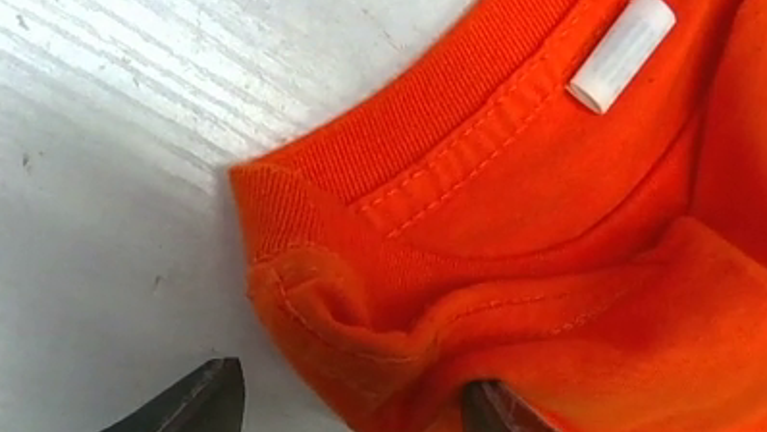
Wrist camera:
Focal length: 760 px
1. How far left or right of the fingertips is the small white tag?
right 0.06 m
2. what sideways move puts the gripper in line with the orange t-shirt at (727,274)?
right 0.08 m
